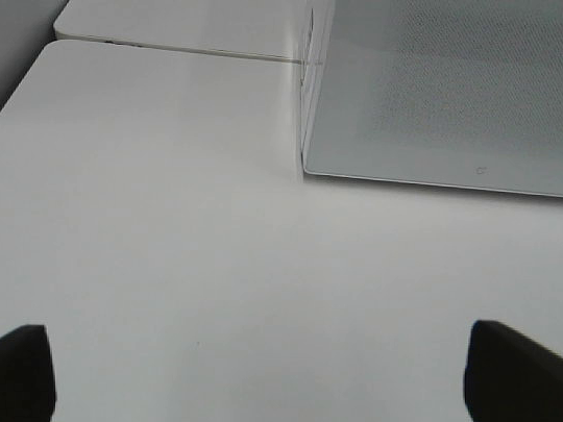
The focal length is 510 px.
**Approach-axis distance from fingertips to the microwave at pixel (453, 94), please.**
0.332 meters.

**Say whether the arm needs to shift left or right to align with the microwave at pixel (453, 94).**
Right.

**For the gripper to line up with the microwave at pixel (453, 94), what vertical move in the gripper frame is needed?**
Up 0.024 meters.

